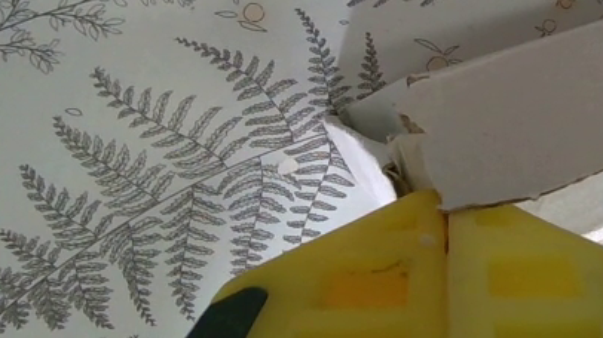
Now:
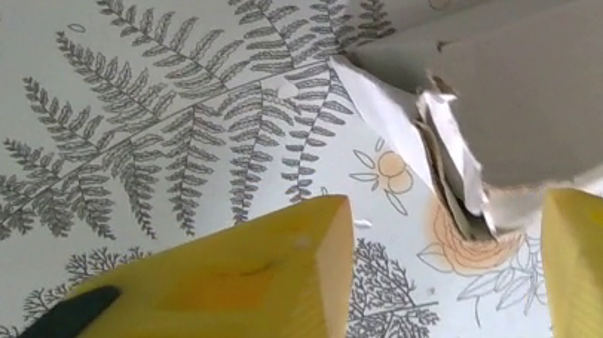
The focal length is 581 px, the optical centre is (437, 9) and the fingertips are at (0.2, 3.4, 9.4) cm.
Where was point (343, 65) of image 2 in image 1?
[331, 125]
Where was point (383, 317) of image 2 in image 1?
out of view
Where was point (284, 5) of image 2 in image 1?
[282, 79]
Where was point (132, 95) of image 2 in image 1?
[130, 178]
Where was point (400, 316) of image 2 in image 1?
out of view
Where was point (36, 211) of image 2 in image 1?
[31, 303]
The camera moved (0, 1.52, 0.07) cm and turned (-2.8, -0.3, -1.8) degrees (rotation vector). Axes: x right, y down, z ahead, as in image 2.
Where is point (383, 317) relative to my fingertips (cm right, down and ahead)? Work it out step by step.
Match in image 1: out of view, so can't triangulate
Depth ≈ 22.0 cm
Right of the camera = (x - centre x) · depth / focal length = (383 - 437) · 22.0 / 581 = -2.0 cm
Down from the camera = (y - centre y) · depth / focal length = (317 - 9) · 22.0 / 581 = 11.7 cm
From the fingertips = (right, down, depth) - fingertips = (-2.0, 11.7, 22.0) - (0.2, 3.4, 9.4) = (-2.2, 8.3, 12.6) cm
Between the fingers? no
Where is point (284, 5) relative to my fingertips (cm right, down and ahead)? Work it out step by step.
Match in image 1: (282, 79)
Lens distortion: small
Without the rotation = (282, 79) rotated by (2.8, 0.3, 1.8) degrees = (284, 45)
Disparity in y = 45 - 5 = 40 px
Pixels from centre = 45 - 9 = 36 px
Depth = (focal length · move down - pixels from centre · move ahead) / disparity = (581 · 1.52 - 36 · 0.07) / 40 = (883.12 - 2.52) / 40 = 880.6 / 40 = 22.0 cm
Right of the camera = (x - centre x) · depth / focal length = (284 - 437) · 22.0 / 581 = -5.8 cm
Down from the camera = (y - centre y) · depth / focal length = (5 - 9) · 22.0 / 581 = -0.2 cm
From the fingertips = (right, down, depth) - fingertips = (-5.8, -0.2, 22.0) - (0.2, 3.4, 9.4) = (-6.0, -3.6, 12.6) cm
Between the fingers? no
